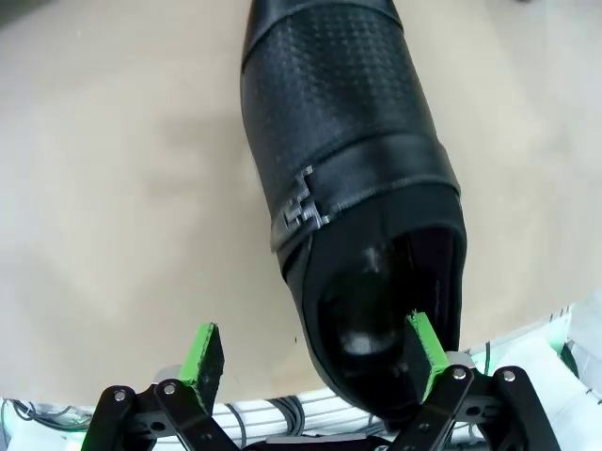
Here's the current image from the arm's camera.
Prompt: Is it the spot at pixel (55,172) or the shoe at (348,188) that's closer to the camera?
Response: the shoe at (348,188)

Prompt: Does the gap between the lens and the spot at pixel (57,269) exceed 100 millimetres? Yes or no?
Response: yes

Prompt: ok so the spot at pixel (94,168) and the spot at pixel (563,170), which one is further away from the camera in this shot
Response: the spot at pixel (563,170)

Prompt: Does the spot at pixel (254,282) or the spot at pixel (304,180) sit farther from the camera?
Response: the spot at pixel (254,282)

